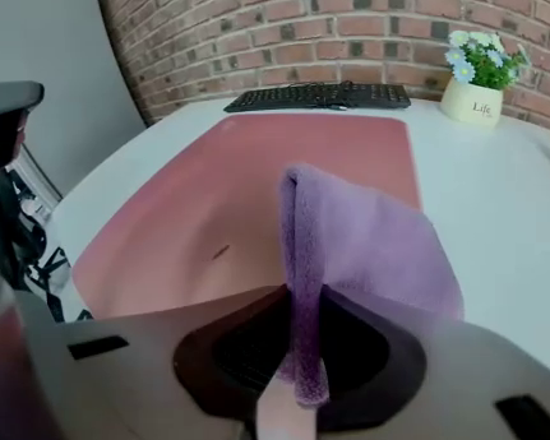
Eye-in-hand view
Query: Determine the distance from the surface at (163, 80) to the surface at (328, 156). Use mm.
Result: The real-world distance between the surface at (163, 80) and the surface at (328, 156) is approximately 817 mm.
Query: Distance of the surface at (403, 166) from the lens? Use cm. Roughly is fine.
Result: The camera sees the surface at (403, 166) at a depth of 20 cm.
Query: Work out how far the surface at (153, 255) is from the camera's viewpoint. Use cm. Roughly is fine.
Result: The distance from the camera to the surface at (153, 255) is 20 cm.
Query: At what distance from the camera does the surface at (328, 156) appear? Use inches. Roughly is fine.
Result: The surface at (328, 156) is at a depth of 9 in.
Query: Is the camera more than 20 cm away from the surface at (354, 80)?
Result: yes
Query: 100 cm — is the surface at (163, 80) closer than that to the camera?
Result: yes
